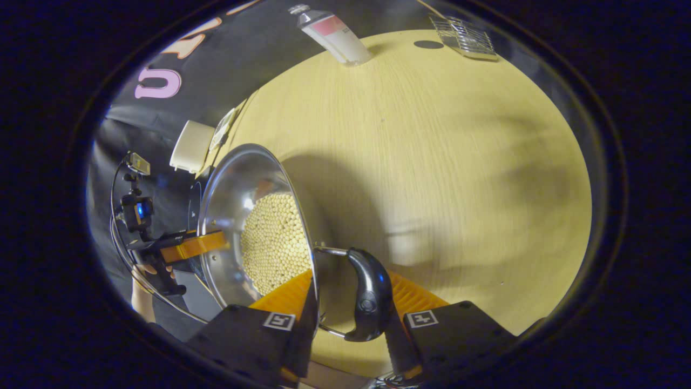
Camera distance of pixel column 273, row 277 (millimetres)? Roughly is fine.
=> approximately 215 mm
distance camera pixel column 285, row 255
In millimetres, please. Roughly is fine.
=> approximately 208 mm
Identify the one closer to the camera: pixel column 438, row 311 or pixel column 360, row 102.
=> pixel column 438, row 311
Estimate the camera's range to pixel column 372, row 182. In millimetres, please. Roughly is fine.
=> approximately 176 mm
